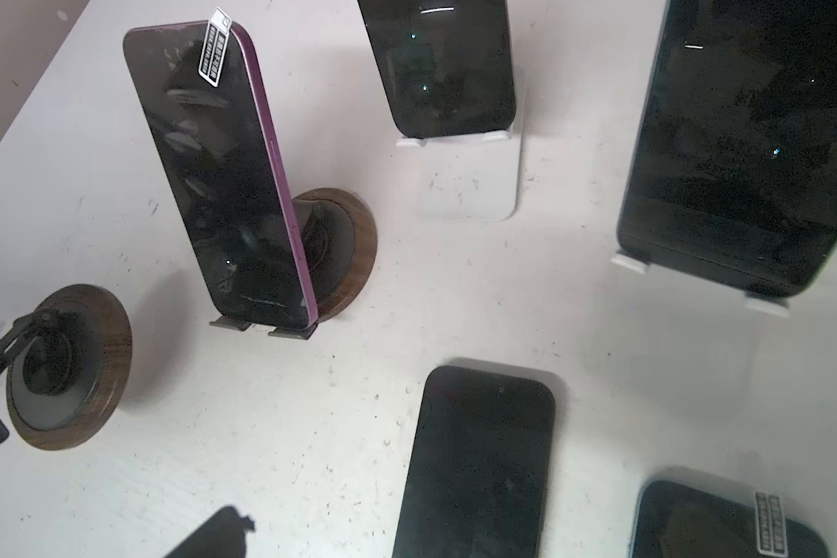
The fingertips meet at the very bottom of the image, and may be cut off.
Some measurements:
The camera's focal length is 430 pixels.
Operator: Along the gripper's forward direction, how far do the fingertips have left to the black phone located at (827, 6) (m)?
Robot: 0.069 m.
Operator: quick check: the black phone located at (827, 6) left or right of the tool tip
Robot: Right.
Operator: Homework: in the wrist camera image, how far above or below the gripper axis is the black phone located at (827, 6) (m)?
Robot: 0.098 m up.
